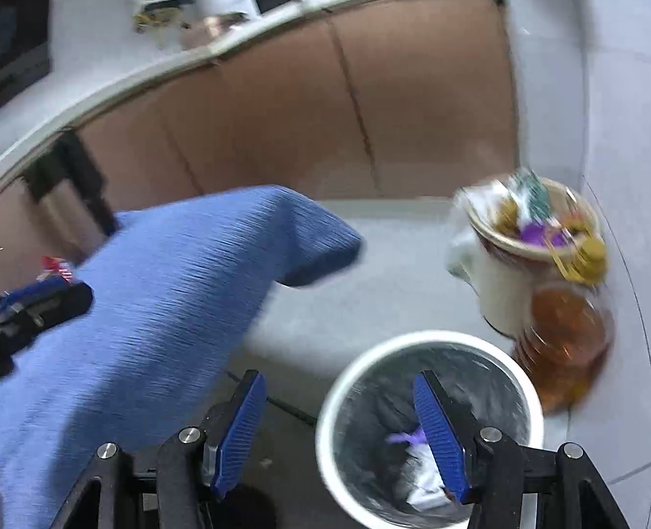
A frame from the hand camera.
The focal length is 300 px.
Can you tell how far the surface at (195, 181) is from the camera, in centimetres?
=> The camera is 87.1 centimetres from the surface at (195, 181).
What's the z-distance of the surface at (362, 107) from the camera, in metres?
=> 0.795 metres or so.
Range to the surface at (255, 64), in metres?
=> 0.812 metres from the camera.
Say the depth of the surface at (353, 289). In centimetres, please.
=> Depth: 82.3 centimetres.
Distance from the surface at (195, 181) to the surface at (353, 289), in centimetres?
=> Straight line: 59.9 centimetres.
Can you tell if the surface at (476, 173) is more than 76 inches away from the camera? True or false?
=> false
